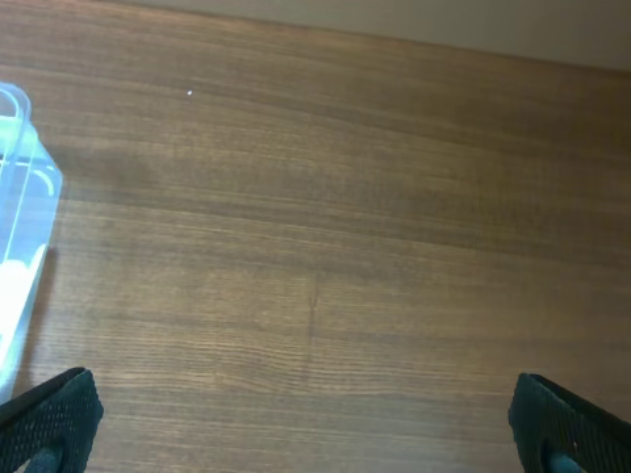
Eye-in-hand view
| point <376, 310> distance from viewpoint (m) | 0.383 |
| point <519, 178> depth estimate (m) | 0.462 |
| farther from camera (point <569, 68> vs point <130, 21>) | point <569, 68> |
